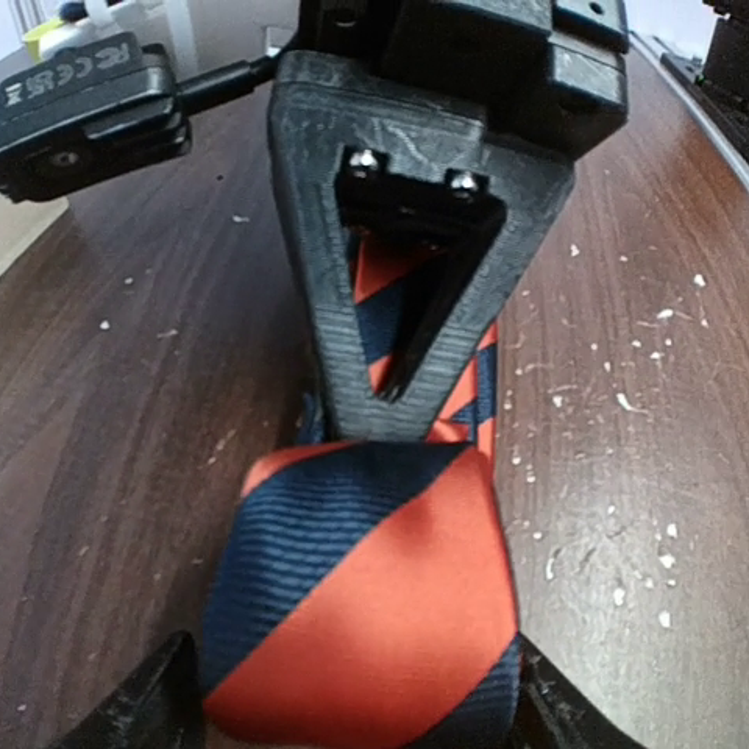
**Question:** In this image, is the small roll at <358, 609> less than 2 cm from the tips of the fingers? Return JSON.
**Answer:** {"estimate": false}

